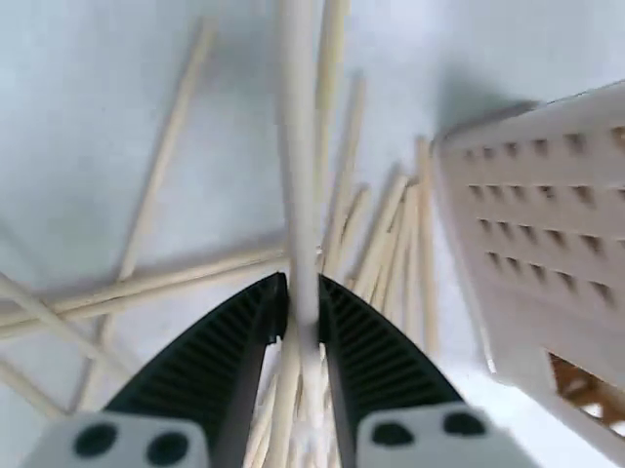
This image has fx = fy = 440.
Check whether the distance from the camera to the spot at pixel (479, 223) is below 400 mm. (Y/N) Y.
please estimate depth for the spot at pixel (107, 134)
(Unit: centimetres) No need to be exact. It's roughly 19 cm from the lens.
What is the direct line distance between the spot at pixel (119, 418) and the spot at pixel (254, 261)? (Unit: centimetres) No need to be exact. Straight line: 13 cm.
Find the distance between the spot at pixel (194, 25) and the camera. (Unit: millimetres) The depth is 192 mm.
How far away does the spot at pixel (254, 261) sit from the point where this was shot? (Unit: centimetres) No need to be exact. Its depth is about 21 cm.
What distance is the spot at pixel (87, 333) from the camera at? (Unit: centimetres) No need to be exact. Maybe 20 cm.
